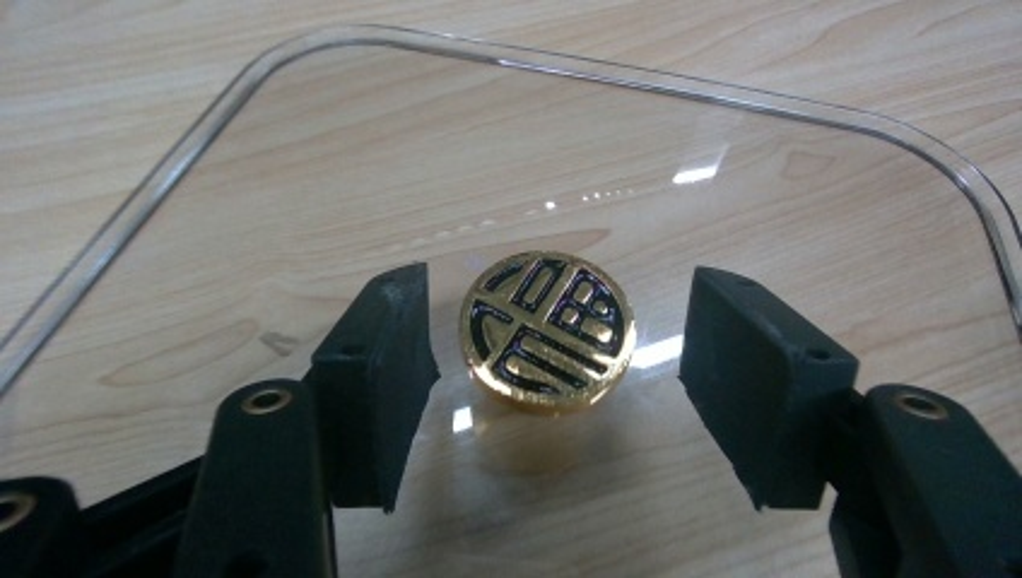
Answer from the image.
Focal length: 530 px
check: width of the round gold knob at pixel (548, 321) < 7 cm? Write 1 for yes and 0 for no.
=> 1
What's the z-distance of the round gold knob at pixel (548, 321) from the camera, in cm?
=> About 9.8 cm.
